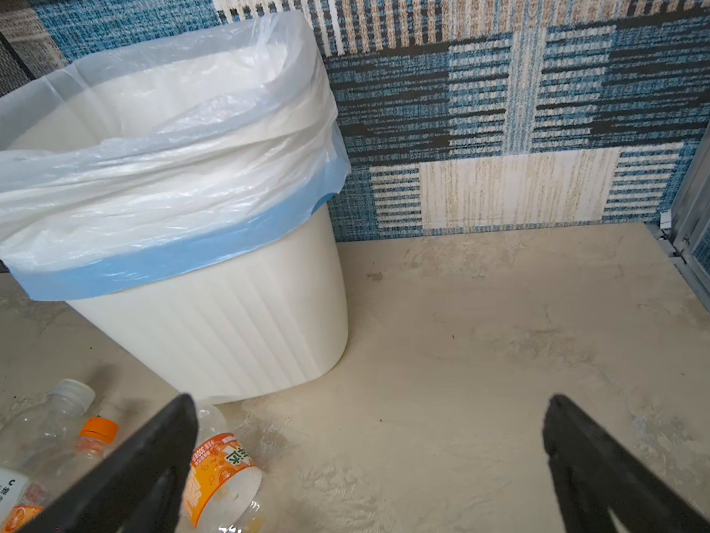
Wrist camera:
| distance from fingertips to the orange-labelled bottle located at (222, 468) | 27.2 centimetres |
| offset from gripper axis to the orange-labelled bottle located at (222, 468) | left by 12.0 centimetres, then down by 21.4 centimetres |
